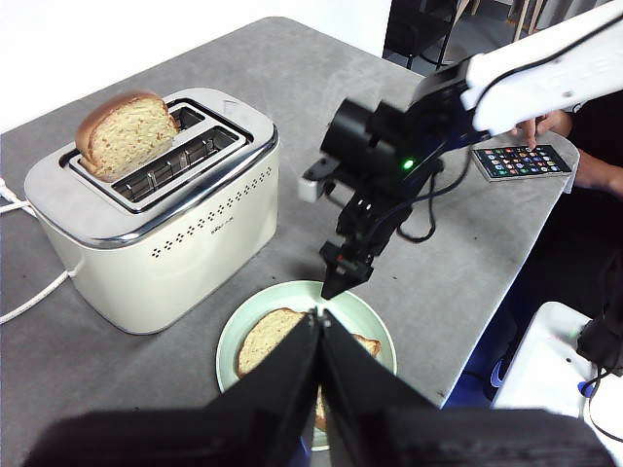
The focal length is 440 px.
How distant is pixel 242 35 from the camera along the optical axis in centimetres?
102.4

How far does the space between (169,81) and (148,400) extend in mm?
637

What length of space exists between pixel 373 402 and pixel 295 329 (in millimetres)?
38

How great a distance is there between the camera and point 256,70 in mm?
930

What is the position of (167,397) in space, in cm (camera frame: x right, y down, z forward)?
(-16.1, 17.5, 47.5)

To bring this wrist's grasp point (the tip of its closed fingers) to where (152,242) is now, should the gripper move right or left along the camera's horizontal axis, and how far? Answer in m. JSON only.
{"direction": "left", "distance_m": 0.153}

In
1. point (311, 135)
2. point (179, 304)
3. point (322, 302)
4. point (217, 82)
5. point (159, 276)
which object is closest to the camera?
point (159, 276)

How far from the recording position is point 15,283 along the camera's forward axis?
55.4 centimetres

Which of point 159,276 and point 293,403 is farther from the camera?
point 159,276

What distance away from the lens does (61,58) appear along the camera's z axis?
759 millimetres

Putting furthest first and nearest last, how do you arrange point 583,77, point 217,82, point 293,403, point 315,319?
point 217,82 → point 583,77 → point 315,319 → point 293,403

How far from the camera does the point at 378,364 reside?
0.095 metres

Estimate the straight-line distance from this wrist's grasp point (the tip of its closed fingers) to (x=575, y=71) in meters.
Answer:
0.318

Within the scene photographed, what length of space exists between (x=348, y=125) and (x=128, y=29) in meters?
0.632

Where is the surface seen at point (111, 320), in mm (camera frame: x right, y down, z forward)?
(-233, 98, 501)

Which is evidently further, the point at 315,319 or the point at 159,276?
the point at 159,276

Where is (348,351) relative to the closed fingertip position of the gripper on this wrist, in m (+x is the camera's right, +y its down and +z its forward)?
(0.006, -0.003, -0.022)

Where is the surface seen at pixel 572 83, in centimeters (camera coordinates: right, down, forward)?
(19.2, -11.4, 33.6)

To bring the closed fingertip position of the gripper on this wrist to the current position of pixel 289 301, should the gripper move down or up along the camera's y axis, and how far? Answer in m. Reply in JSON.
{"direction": "down", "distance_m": 0.055}

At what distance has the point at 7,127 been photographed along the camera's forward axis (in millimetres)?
745

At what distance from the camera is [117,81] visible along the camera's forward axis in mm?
867

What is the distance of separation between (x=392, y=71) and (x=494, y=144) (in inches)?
11.55

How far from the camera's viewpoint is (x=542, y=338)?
562mm

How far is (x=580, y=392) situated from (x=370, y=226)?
316 millimetres

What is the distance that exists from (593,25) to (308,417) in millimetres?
342

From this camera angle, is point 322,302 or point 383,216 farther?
point 322,302

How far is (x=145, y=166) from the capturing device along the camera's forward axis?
444 mm
